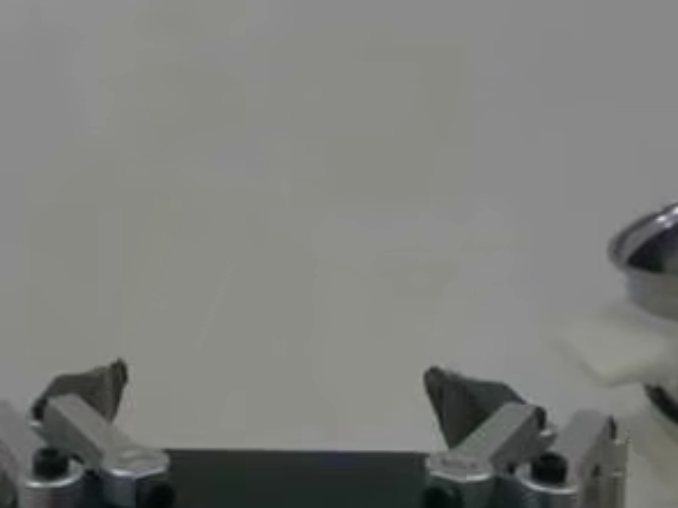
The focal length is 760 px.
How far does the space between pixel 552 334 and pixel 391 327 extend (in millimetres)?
135

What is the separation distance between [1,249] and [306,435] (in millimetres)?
313

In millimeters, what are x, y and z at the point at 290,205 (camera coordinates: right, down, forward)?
(-42, -41, 646)

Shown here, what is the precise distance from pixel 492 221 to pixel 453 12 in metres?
0.177

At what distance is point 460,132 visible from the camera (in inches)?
25.40

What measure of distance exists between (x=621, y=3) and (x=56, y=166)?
0.493 metres

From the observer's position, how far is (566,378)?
2.227 feet

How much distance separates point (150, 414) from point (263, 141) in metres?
0.259

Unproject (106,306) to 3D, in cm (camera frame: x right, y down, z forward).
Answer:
(-20.3, 4.6, 64.8)

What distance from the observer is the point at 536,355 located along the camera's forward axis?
67.4 cm

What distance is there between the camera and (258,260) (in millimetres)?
650

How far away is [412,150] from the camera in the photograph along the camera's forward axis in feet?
2.116

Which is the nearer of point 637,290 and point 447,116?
point 637,290

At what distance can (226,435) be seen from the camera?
66.9cm

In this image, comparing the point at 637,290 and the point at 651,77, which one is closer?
the point at 637,290

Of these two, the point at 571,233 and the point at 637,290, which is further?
the point at 571,233

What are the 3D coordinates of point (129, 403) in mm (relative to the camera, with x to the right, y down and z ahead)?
(-185, 131, 660)

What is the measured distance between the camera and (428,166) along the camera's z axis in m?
0.648

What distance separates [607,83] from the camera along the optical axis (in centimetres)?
64.7

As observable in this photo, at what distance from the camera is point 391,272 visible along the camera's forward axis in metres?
0.658

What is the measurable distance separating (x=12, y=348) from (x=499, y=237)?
43.4cm
